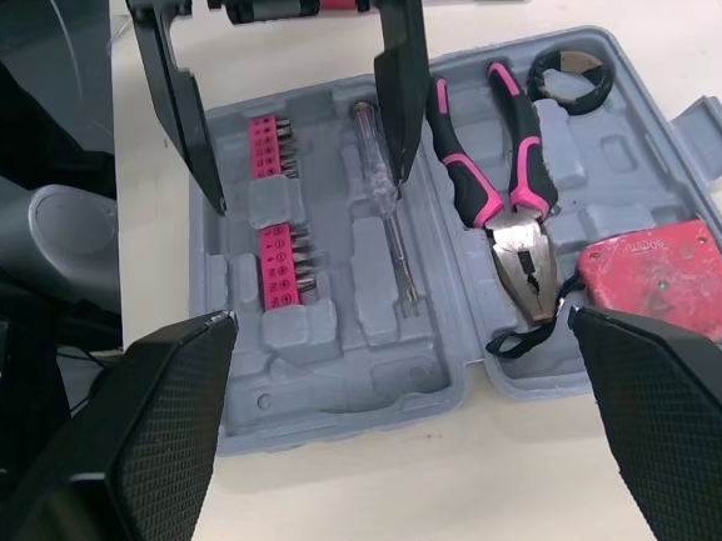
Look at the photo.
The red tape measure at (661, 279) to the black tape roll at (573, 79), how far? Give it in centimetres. approx 13.2 cm
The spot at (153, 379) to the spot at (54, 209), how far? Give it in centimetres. approx 39.1 cm
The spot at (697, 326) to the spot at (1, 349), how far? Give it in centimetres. approx 40.8 cm
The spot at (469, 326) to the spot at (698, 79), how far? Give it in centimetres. approx 22.0 cm
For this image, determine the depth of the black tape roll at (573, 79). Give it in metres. Estimated at 0.278 m.
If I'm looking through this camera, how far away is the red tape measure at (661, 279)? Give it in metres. I'd estimate 0.209 m.
